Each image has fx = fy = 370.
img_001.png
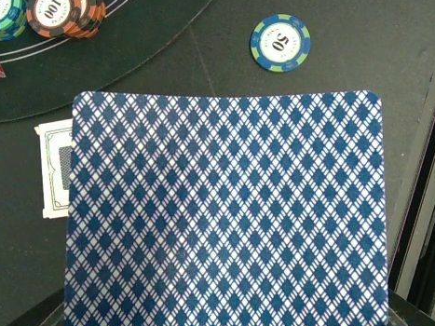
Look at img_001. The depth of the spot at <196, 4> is 26 centimeters.
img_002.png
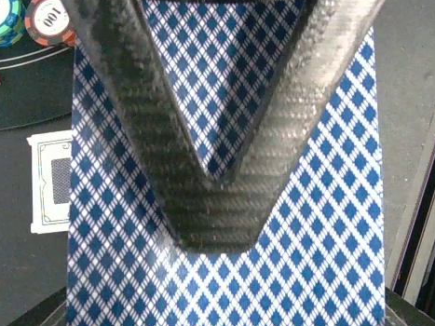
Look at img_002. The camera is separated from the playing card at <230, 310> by 7 centimeters.
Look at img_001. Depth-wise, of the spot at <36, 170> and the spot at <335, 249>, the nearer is the spot at <335, 249>.
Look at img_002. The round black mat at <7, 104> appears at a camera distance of 26 centimeters.
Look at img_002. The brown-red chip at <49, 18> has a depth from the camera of 25 centimeters.
